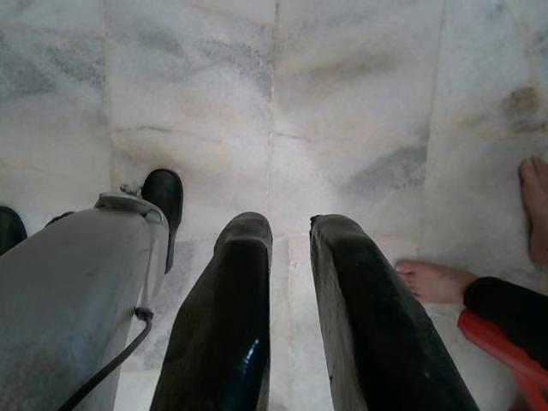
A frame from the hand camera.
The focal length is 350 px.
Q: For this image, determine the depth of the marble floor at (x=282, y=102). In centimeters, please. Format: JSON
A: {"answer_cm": 63.2}
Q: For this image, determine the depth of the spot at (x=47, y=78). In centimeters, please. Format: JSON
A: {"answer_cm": 57.8}
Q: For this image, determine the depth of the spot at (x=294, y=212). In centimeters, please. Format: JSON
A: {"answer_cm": 66.5}
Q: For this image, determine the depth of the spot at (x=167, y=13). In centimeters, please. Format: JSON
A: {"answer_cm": 58.4}
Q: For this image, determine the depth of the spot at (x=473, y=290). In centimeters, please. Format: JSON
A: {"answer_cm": 64.0}
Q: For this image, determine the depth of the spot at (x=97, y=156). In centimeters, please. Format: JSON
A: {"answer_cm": 60.5}
